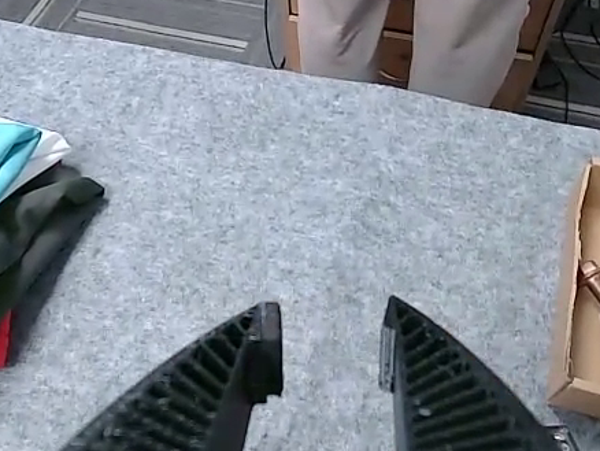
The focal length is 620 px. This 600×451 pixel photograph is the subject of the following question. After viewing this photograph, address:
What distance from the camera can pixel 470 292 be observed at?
382mm

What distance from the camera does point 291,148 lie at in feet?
1.488

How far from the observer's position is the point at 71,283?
0.416 meters

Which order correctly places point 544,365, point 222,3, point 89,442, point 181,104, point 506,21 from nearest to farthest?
point 89,442 → point 544,365 → point 181,104 → point 506,21 → point 222,3

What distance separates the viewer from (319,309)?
387 mm

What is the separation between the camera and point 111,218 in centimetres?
43.9

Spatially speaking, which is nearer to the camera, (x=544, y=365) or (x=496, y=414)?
(x=496, y=414)

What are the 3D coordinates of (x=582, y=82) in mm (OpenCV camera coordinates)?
(531, -267, 1164)

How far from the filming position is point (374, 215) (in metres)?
0.417

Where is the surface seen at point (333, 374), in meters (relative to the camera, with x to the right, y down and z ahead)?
(0.020, 0.087, 0.365)

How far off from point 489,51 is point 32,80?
0.484 metres

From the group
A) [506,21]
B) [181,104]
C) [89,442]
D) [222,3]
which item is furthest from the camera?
[222,3]

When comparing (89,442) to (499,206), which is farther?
(499,206)

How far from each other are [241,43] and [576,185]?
101.6 cm

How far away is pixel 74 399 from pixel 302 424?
13.7 centimetres

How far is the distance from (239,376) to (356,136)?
0.358 meters

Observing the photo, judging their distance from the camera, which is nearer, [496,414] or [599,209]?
[496,414]

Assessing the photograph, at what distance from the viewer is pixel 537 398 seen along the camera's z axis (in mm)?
346

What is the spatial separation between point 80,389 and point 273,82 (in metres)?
0.263

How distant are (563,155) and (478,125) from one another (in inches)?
2.40

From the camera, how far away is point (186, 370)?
0.110 metres

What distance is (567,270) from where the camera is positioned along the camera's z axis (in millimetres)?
360

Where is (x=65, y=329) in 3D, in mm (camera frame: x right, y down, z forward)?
(-149, 66, 399)
